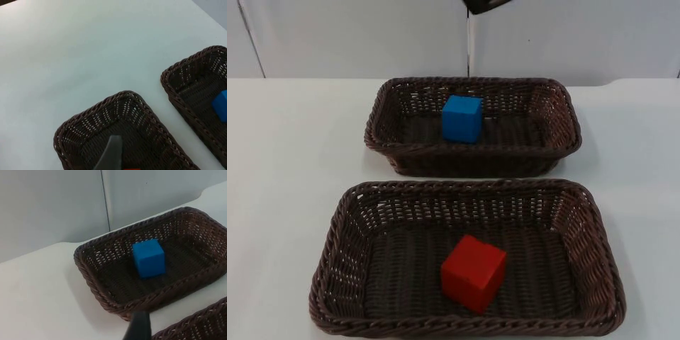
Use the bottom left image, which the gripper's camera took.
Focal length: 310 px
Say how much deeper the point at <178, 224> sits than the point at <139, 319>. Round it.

Something like 57 centimeters.

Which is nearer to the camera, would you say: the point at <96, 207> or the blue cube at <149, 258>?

The blue cube at <149, 258> is the nearer one.

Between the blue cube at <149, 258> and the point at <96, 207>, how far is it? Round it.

Close to 22 centimeters.

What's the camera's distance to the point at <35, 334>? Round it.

I'd estimate 55 centimeters.

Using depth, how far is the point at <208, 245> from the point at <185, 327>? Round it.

Looks like 23 centimeters.

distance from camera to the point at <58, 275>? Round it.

66 centimeters or so.

